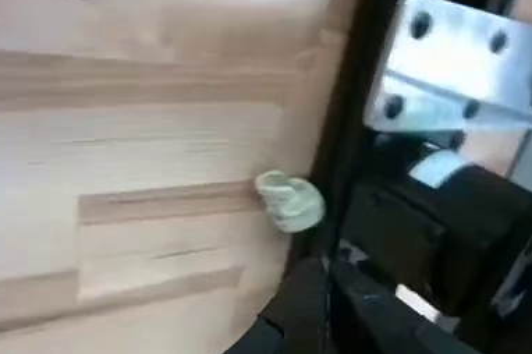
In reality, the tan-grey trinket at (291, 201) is 2 centimeters wide.
